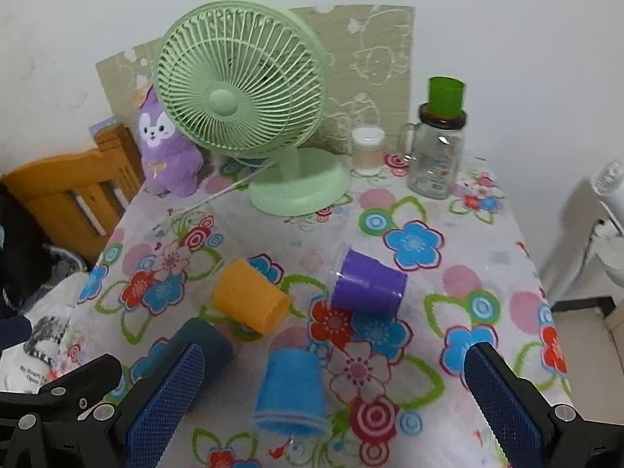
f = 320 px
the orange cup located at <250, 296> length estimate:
88 millimetres
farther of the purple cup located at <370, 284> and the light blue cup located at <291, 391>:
the purple cup
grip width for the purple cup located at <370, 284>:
70 millimetres
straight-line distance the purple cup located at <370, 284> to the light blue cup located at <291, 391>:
132 millimetres
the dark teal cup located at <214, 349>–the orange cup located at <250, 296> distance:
68 millimetres
